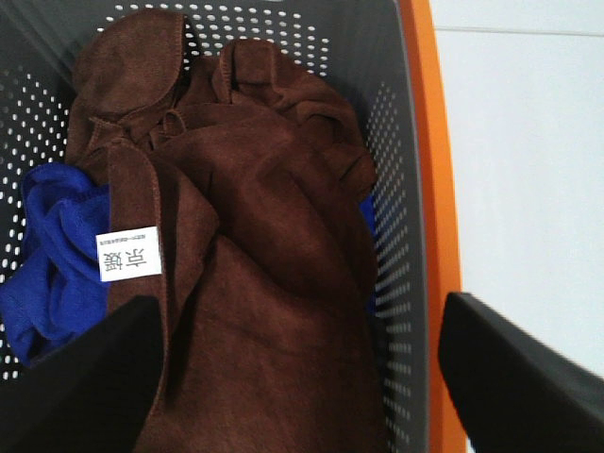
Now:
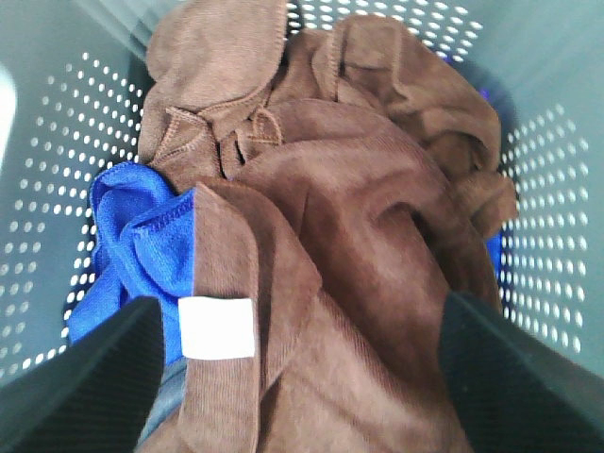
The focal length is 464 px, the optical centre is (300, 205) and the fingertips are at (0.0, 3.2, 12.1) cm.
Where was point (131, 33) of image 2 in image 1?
[59, 59]
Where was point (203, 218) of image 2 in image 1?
[116, 170]
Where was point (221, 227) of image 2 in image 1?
[130, 173]
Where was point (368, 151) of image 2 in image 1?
[253, 129]
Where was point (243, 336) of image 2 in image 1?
[151, 258]
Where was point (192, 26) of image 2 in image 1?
[109, 45]
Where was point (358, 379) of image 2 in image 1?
[255, 298]
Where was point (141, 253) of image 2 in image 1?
[65, 222]
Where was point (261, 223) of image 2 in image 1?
[166, 178]
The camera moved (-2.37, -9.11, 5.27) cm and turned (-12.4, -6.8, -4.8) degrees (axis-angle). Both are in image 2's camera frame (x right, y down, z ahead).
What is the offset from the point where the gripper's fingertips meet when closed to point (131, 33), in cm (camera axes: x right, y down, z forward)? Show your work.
Same point in image 1: (59, 59)
Lens distortion: small
Corrected for the turn = (59, 59) rotated by (12.4, 6.8, 4.8) degrees = (123, -69)
Parallax in y = -69 - 33 = -102 px
Pixels from centre = -69 - 205 = -274 px
Depth = (focal length * move down - pixels from centre * move ahead) / parallax = (464 * (-9.11) - (-274) * 5.27) / (-102) = (-4227.04 - (-1443.98)) / (-102) = -2783.06 / (-102) = 27.3 cm
Right of the camera ≈ -9.8 cm
Down from the camera ≈ -10.1 cm
Offset = (right, down, depth) - fingertips = (-9.8, -10.1, 27.3) - (0.0, 3.2, 12.1) = (-9.8, -13.3, 15.2) cm
Between the fingers? no
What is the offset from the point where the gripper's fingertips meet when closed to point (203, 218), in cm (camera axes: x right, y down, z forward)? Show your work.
Same point in image 1: (116, 170)
Lens distortion: small
Corrected for the turn = (116, 170) rotated by (12.4, 6.8, 4.8) degrees = (179, 56)
Parallax in y = 56 - 218 = -162 px
Pixels from centre = 56 - 205 = -149 px
Depth = (focal length * move down - pixels from centre * move ahead) / parallax = (464 * (-9.11) - (-149) * 5.27) / (-162) = (-4227.04 - (-785.23)) / (-162) = -3441.81 / (-162) = 21.2 cm
Right of the camera = (x - centre x) * depth / focal length = (203 - 300) * 21.2 / 464 = -4.4 cm
Down from the camera = (y - centre y) * depth / focal length = (218 - 205) * 21.2 / 464 = 0.6 cm
Offset = (right, down, depth) - fingertips = (-4.4, 0.6, 21.2) - (0.0, 3.2, 12.1) = (-4.4, -2.6, 9.1) cm
Between the fingers? no
